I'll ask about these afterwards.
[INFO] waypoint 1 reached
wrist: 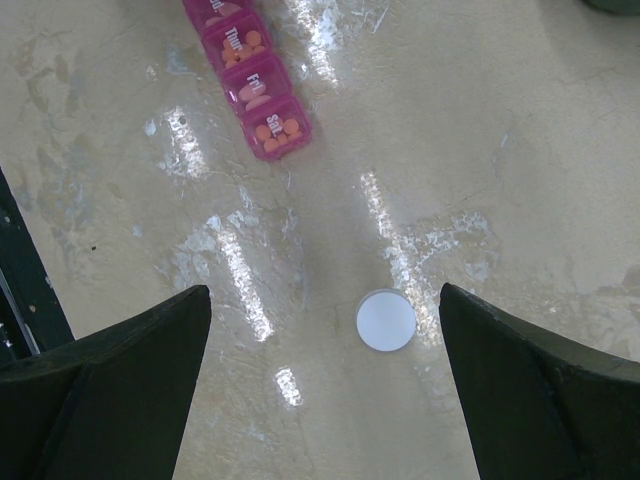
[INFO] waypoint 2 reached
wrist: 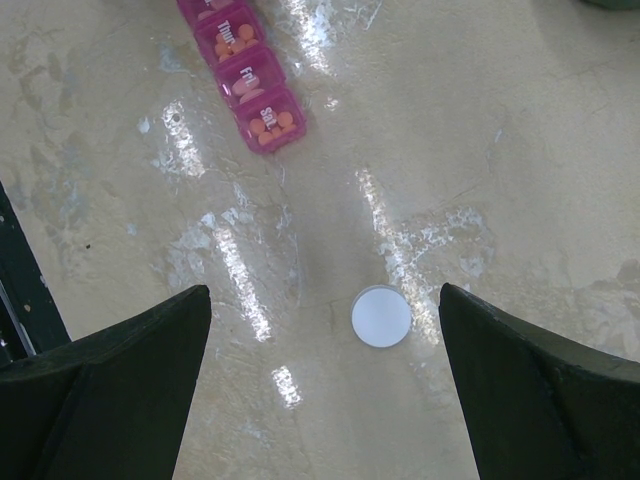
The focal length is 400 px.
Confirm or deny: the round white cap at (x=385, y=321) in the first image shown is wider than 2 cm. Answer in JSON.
{"answer": true}

